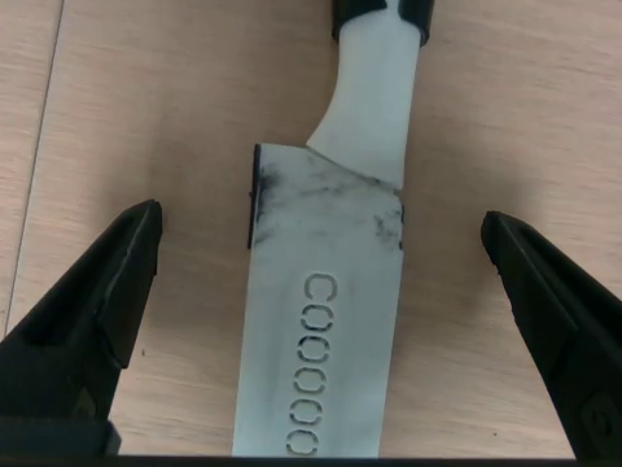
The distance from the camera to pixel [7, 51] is 0.12 metres.
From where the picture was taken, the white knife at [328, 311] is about 0.11 metres away.
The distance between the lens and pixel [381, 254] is 0.12 metres.
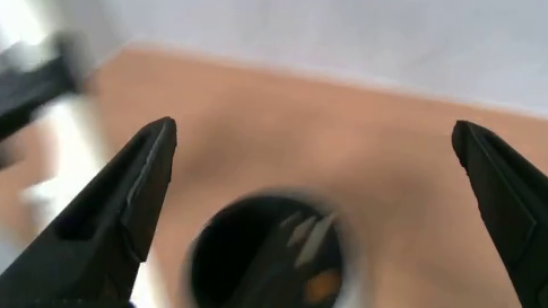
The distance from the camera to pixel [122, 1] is 0.99 metres.
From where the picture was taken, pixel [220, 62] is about 0.94 metres away.
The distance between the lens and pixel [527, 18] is 0.48 metres.
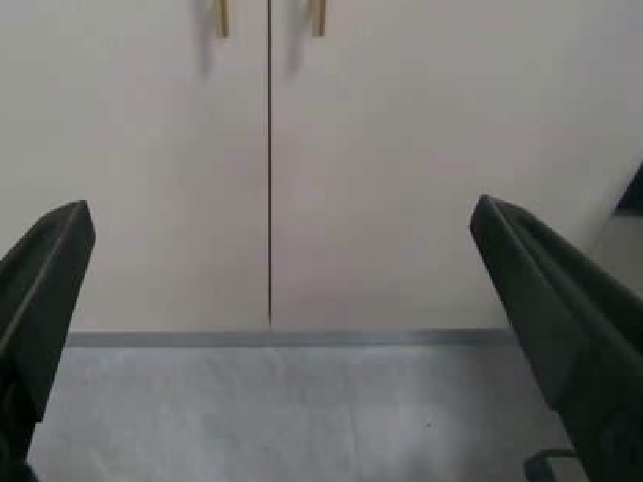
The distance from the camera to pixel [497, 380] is 0.89 metres.
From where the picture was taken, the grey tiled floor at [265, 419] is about 0.81 metres away.
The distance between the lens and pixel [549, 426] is 0.84 metres.
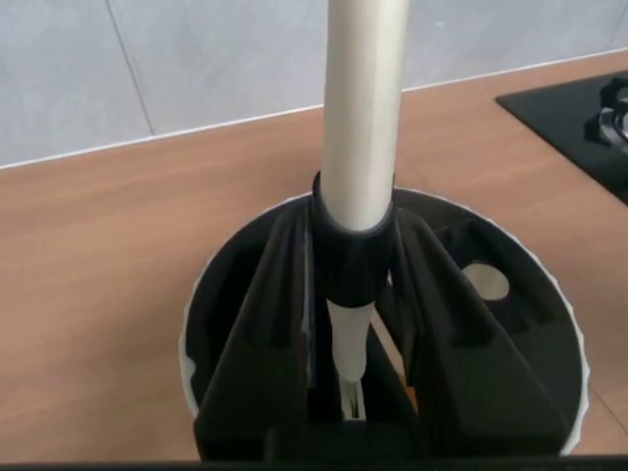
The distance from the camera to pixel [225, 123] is 0.62 metres.
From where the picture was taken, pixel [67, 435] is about 0.30 metres away.
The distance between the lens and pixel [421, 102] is 0.65 metres.
